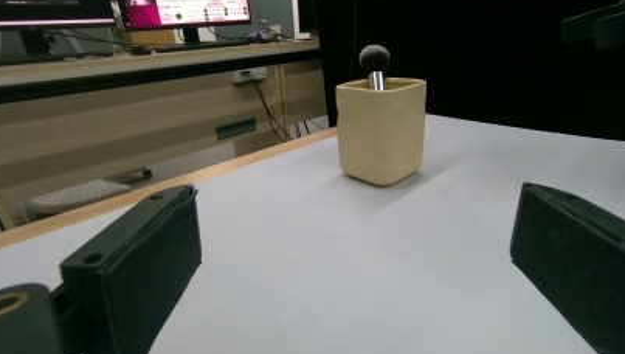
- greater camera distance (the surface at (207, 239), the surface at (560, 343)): The surface at (207, 239).
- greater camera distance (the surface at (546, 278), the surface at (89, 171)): The surface at (89, 171).
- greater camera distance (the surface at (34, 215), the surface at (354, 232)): The surface at (34, 215).
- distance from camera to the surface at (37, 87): 869 mm.
